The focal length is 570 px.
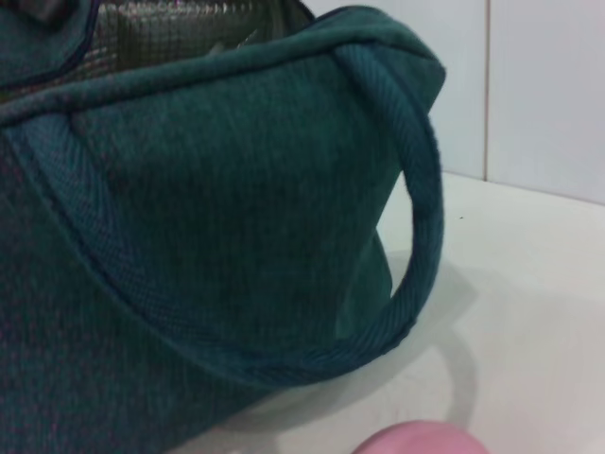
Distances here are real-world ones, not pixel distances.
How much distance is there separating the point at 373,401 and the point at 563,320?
0.130m

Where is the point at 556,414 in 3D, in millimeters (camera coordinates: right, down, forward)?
(118, 89, 276)

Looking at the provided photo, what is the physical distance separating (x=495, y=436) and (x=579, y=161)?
24.9 centimetres

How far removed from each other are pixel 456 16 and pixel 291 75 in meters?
0.288

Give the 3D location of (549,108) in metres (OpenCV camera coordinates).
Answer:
(0.179, -0.090, 0.430)

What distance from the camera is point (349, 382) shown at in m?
0.310

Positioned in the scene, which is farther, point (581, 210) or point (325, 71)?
point (581, 210)

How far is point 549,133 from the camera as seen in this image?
1.439ft

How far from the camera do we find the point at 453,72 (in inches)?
18.54

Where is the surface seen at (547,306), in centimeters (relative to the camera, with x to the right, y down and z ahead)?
(14.6, 4.8, 35.4)

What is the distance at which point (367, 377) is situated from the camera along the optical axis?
12.27 inches

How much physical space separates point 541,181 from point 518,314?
0.509 feet

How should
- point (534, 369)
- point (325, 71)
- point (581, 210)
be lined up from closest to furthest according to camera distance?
point (325, 71) → point (534, 369) → point (581, 210)

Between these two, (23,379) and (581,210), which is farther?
(581,210)

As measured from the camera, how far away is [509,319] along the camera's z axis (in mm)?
347

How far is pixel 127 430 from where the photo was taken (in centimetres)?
25.3

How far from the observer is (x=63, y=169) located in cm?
18.5

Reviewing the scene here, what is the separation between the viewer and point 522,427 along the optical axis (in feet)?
0.889

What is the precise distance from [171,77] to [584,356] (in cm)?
25.6

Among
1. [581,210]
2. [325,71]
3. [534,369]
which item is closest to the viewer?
[325,71]

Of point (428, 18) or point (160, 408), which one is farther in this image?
point (428, 18)

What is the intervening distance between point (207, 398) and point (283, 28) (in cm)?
18.8

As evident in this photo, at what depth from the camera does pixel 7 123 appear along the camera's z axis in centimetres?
18.1
